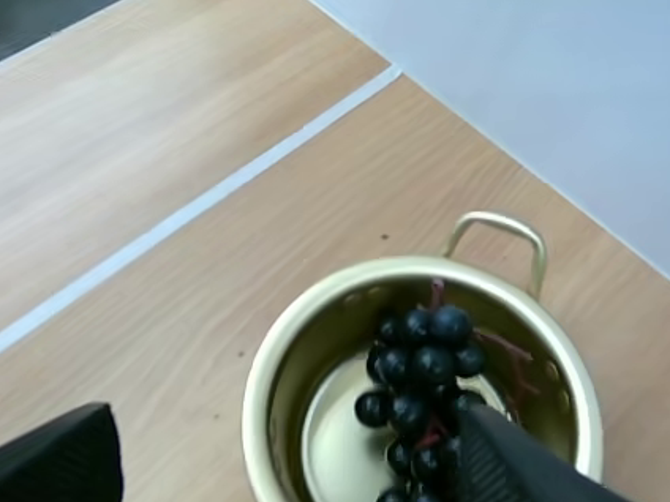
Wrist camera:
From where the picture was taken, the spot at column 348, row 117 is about 0.472 metres away.
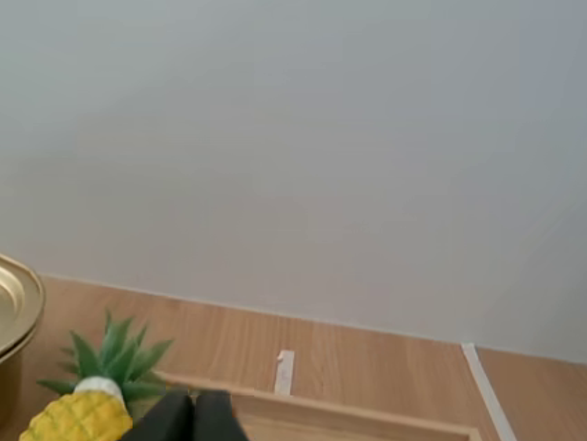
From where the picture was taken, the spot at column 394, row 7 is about 0.410 metres away.
